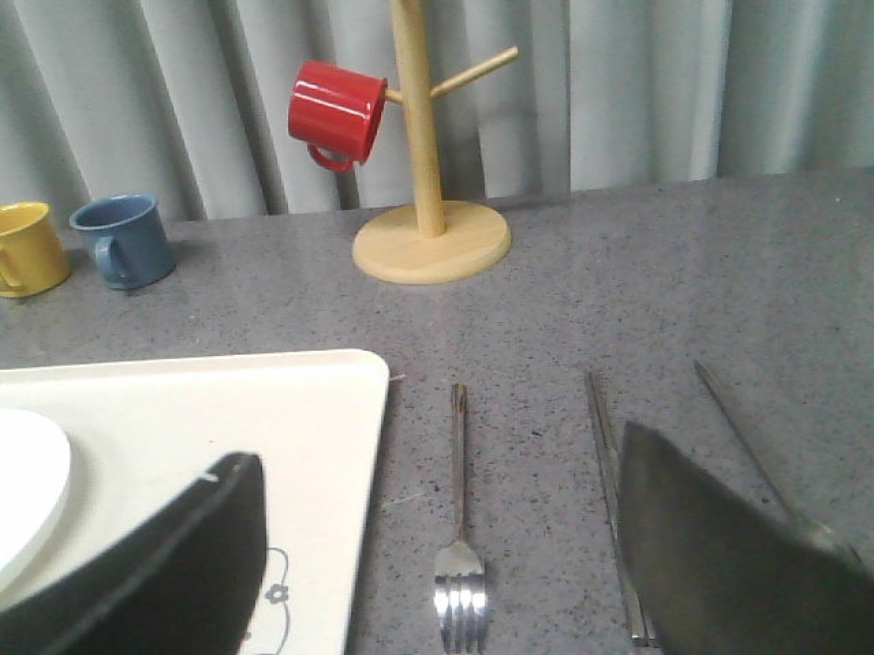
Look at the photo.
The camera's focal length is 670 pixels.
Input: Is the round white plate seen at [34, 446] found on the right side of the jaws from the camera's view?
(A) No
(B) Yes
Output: (A) No
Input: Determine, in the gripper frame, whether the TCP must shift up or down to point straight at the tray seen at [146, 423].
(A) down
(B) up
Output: (A) down
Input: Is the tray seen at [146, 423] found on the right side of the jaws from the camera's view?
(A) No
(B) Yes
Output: (A) No
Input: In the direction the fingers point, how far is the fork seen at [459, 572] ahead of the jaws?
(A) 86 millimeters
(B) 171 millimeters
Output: (B) 171 millimeters
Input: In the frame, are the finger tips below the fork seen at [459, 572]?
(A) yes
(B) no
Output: (B) no
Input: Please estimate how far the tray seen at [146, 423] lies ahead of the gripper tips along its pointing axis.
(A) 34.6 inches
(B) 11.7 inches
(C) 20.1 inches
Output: (B) 11.7 inches
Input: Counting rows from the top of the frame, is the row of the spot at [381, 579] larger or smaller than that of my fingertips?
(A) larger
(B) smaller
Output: (A) larger
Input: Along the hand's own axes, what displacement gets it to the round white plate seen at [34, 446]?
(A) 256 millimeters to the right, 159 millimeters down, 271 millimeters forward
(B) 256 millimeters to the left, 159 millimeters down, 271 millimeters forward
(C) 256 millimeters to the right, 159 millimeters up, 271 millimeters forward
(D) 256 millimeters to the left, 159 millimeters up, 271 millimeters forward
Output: (B) 256 millimeters to the left, 159 millimeters down, 271 millimeters forward
